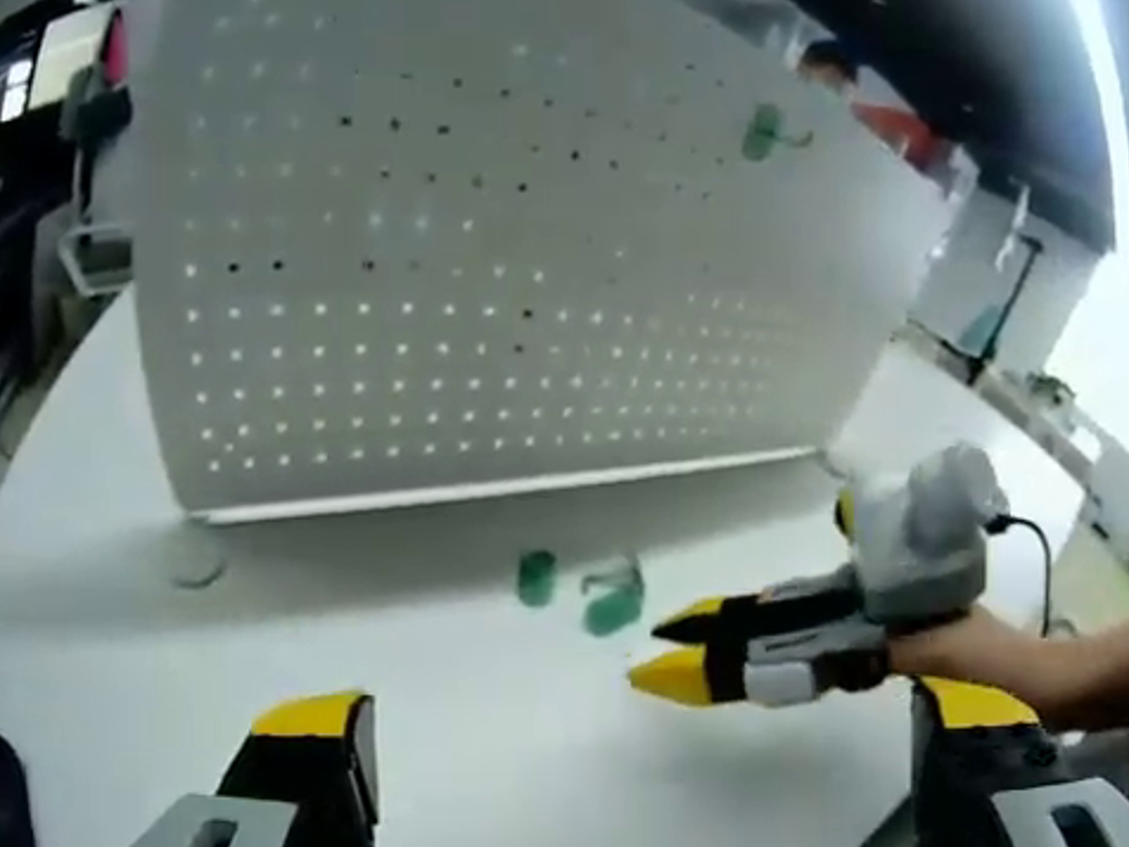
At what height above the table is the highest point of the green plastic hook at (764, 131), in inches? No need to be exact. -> about 13 inches
